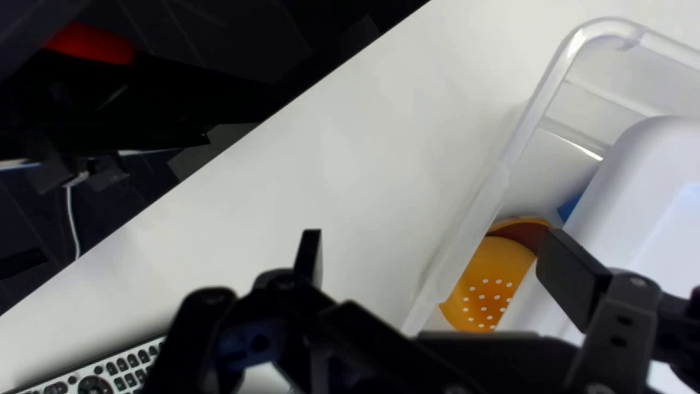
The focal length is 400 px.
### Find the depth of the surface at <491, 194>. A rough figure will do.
About 16 cm

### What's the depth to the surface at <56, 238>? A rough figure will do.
About 118 cm

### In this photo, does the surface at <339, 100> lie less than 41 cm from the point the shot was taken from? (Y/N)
Y

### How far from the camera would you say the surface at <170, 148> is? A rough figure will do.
About 29 cm

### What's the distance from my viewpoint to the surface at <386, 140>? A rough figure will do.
About 28 cm

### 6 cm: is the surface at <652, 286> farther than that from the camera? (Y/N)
Y

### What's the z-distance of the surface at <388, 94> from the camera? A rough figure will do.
About 27 cm

